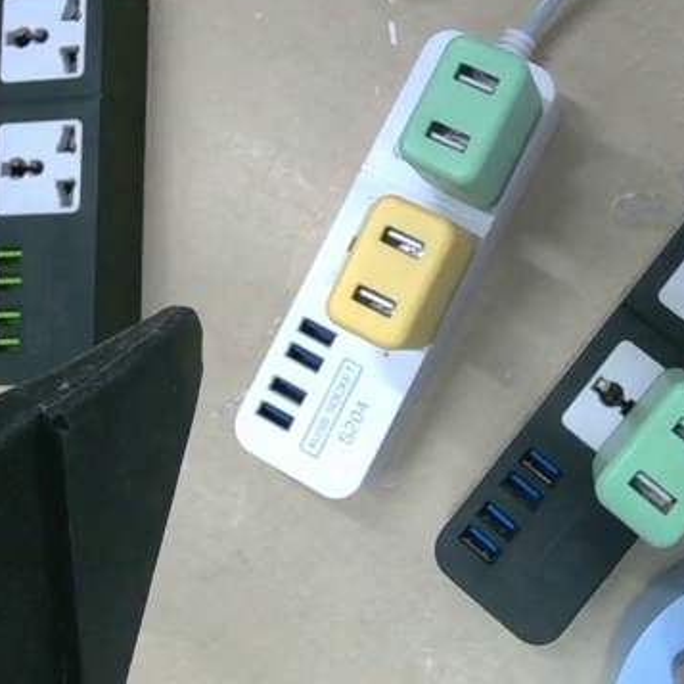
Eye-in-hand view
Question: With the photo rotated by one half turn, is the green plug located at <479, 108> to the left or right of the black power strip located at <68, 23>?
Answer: left

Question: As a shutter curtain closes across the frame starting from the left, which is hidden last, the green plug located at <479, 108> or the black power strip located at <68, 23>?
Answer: the green plug

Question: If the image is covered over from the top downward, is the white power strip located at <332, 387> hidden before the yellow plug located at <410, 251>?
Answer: no

